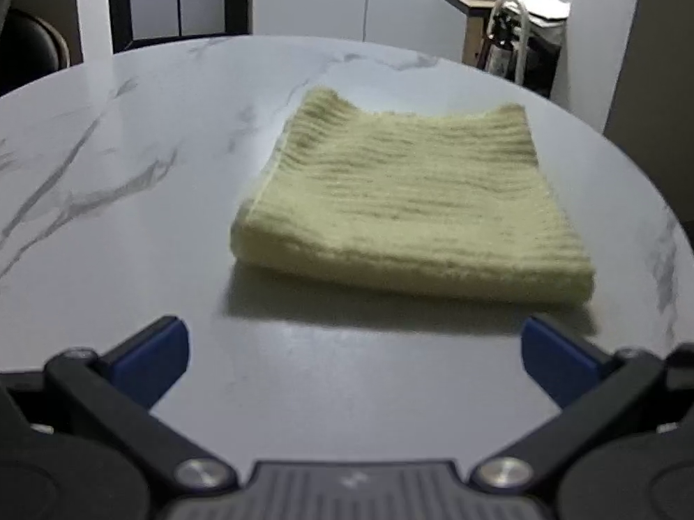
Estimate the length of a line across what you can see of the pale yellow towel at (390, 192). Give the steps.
Real span ≈ 16.1 cm
Edge pixels: (260, 182), (558, 206)
Span in pixels = √((558 − 260)² + (206 − 182)²) = 299 px
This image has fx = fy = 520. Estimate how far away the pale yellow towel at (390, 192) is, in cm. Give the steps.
Depth = focal length × real span / span in pixels = 520 × 16.1 / 299 = 28.0 cm
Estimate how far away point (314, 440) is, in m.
0.162
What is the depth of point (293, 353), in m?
0.194
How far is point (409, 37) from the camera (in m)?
2.180
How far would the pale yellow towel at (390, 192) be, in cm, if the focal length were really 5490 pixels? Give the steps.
Depth = focal length × real span / span in pixels = 5490 × 16.1 / 299 = 295.6 cm
